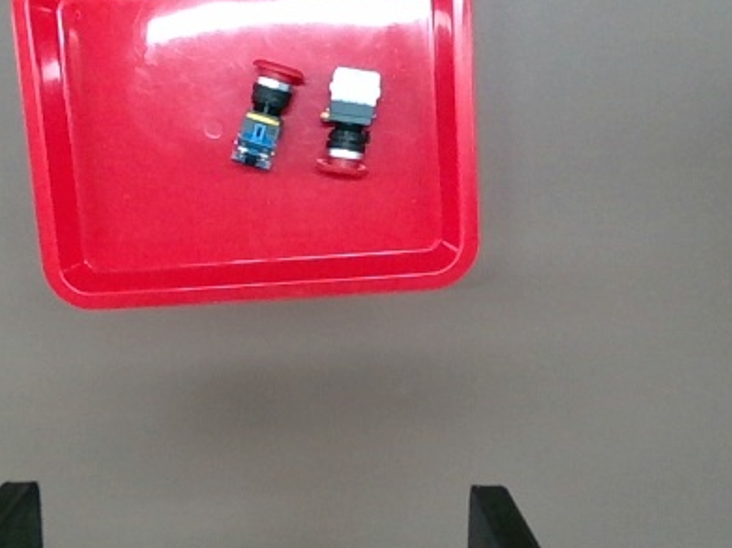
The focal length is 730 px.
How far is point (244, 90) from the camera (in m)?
0.56
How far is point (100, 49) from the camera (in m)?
0.55
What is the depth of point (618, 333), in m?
0.58
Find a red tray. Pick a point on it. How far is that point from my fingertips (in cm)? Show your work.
Where the fingertips would meet: pixel (258, 501), depth ~ 16.4 cm
Red tray: pixel (64, 238), depth ~ 55.9 cm
Forward = object depth - fingertip depth = 55.9 - 16.4 = 39.5 cm
Right of the fingertips ~ -17.4 cm
Down from the fingertips ~ -5.3 cm
Straight-line distance = sqrt(forward**2 + right**2 + down**2) = sqrt(39.5**2 + (-17.4)**2 + (-5.3)**2) = 43.5 cm
